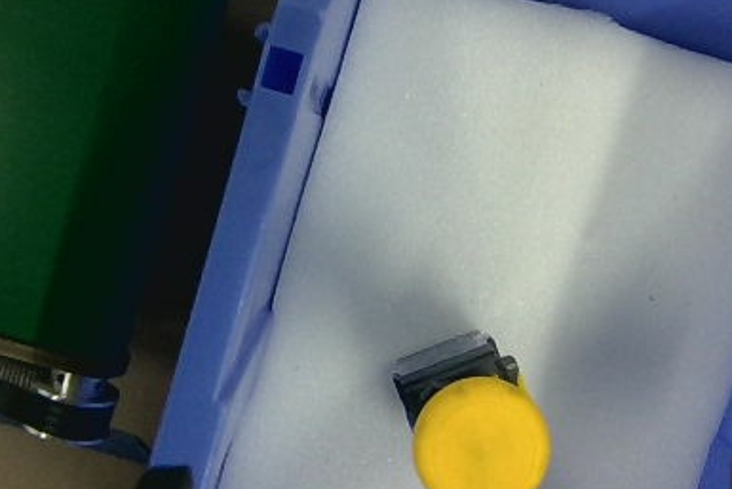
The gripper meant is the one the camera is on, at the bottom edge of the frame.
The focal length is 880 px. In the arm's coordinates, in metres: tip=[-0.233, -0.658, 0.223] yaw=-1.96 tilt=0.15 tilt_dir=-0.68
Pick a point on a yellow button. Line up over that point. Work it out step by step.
Yellow button: at (483, 448)
Where the gripper would land: (410, 352)
Offset right in the image: about 0.019 m
Offset up in the image: about -0.020 m
Image right, in the arm's axes = (cos(yaw), sin(yaw)) = (cos(-1.96), sin(-1.96)) = (-0.379, -0.925)
Image up, in the arm's axes = (-sin(yaw), cos(yaw)) = (0.925, -0.379)
Move = offset right * image right + offset up * image up = 0.019 * (-0.379, -0.925) + (-0.020) * (0.925, -0.379) = (-0.026, -0.010) m
Target = tip + move = (-0.233, -0.658) + (-0.026, -0.010) = (-0.259, -0.668) m
Length of the move = sqrt((-0.026)^2 + (-0.010)^2) = 0.028 m
Lined up before the move (within 0.02 m)? 0.028 >= 0.02, so no
